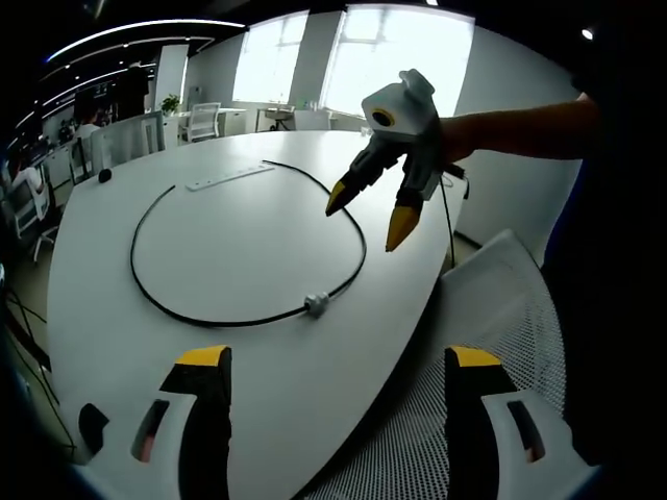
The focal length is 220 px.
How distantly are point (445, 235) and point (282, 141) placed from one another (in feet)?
3.07

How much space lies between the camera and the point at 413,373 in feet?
0.78

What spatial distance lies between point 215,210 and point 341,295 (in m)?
0.32

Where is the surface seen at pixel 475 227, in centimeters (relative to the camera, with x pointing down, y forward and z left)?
(-28.5, 217.4, -160.0)

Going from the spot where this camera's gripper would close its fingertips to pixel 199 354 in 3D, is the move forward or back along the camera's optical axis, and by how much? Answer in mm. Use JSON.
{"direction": "back", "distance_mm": 35}

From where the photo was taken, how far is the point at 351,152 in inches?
42.69

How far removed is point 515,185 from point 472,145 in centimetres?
232.9

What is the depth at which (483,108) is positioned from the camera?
1.57 meters

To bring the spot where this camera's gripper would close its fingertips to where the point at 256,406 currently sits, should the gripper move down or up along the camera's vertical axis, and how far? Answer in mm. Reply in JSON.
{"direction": "down", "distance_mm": 94}

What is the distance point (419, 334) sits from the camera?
0.30 m

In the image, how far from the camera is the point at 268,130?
9.967 feet

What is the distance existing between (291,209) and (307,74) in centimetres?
333.8

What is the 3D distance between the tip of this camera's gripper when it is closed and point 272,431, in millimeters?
134

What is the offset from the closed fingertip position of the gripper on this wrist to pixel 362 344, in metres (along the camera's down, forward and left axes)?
(0.055, 0.139, -0.028)

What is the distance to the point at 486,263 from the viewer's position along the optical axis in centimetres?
29.8

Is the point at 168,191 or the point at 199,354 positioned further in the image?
the point at 168,191

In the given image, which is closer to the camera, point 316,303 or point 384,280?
point 316,303

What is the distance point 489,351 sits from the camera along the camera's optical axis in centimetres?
18.8

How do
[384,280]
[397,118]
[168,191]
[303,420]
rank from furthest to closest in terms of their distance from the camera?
[168,191], [384,280], [397,118], [303,420]

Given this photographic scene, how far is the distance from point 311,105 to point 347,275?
3284 mm

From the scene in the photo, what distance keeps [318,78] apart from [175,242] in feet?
10.93

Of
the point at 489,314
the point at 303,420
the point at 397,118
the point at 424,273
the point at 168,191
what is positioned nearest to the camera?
the point at 303,420

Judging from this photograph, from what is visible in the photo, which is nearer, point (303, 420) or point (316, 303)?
point (303, 420)

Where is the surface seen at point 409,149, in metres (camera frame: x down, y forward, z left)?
(-0.120, 0.228, -0.084)

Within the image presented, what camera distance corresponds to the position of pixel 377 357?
0.24 meters

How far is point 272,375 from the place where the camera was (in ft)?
0.66

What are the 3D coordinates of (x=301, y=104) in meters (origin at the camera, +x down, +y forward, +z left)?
(-2.275, 2.824, 0.540)
